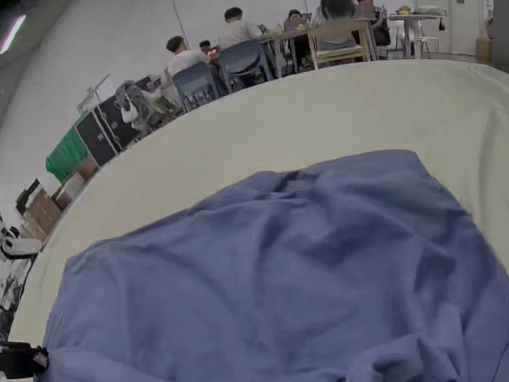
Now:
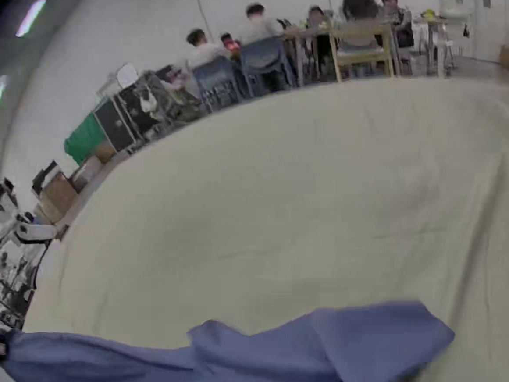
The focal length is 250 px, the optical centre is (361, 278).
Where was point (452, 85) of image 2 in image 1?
[431, 63]
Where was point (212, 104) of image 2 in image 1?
[192, 111]
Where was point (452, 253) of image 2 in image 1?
[460, 168]
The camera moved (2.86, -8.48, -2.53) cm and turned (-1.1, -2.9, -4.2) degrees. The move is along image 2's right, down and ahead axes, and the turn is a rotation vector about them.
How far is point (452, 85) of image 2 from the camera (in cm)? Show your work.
Same point in image 1: (431, 63)
Lens distortion: too large to triangulate
Estimated depth ≈ 57.5 cm
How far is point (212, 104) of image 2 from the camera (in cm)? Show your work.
Same point in image 1: (192, 111)
Lens distortion: too large to triangulate
Estimated depth ≈ 232.5 cm
